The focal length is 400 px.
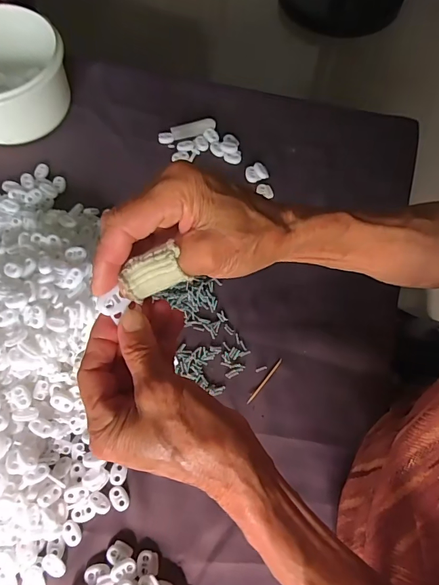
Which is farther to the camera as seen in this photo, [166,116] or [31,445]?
[166,116]

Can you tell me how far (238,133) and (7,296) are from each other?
0.352 m

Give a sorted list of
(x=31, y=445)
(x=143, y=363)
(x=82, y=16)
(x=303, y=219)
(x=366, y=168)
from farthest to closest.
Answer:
(x=82, y=16) > (x=366, y=168) > (x=31, y=445) > (x=303, y=219) > (x=143, y=363)

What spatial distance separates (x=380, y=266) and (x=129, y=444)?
8.95 inches

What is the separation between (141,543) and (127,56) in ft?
7.244

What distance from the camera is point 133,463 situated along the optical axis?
0.200 m

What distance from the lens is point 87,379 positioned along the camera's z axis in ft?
0.702

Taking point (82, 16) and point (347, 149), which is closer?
point (347, 149)

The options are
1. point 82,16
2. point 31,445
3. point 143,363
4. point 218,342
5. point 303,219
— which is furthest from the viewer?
point 82,16

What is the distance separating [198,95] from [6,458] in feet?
1.639

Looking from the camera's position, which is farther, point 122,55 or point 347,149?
point 122,55

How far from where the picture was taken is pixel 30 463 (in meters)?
0.338

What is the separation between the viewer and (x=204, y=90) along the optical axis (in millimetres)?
584

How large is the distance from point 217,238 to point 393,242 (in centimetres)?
15.7

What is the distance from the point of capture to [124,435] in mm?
198

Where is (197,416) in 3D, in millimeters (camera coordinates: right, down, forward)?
(-11, 64, 198)

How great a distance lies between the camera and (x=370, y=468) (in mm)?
347

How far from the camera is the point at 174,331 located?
0.850ft

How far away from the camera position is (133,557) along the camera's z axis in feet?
1.075

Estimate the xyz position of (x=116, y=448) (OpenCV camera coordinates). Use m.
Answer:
(-0.053, 0.081, 0.197)

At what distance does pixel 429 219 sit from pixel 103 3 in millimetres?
2059

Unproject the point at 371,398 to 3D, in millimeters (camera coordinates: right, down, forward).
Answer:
(156, 111, 404)

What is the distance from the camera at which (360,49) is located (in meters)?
1.424
